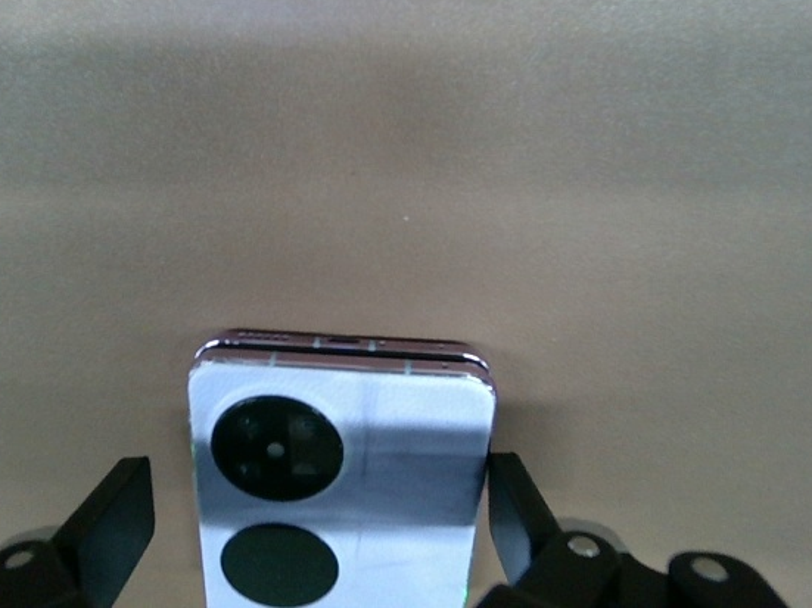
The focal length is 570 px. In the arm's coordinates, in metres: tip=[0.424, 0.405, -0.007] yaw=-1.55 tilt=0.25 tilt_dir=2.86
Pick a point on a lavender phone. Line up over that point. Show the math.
Lavender phone: pixel (342, 492)
Spot straight below the gripper: (321, 464)
Gap right in the image ≈ 0.008 m
Gap up in the image ≈ 0.008 m (measured parallel to the ground, though from here the point appears below the landing spot)
Image right, in the arm's axes = (cos(yaw), sin(yaw)) = (cos(-1.55), sin(-1.55)) = (0.021, -1.000)
Image up, in the arm's axes = (-sin(yaw), cos(yaw)) = (1.000, 0.021)
Move = gap right × image right + gap up × image up = 0.008 × (0.021, -1.000) + 0.008 × (1.000, 0.021) = (0.008, -0.008) m
Target = tip + move = (0.424, 0.405) + (0.008, -0.008) = (0.432, 0.397) m
Length of the move = √(0.008² + (-0.008)²) = 0.011 m
Lined up before moving (within 0.02 m)? 0.011 < 0.02, so yes
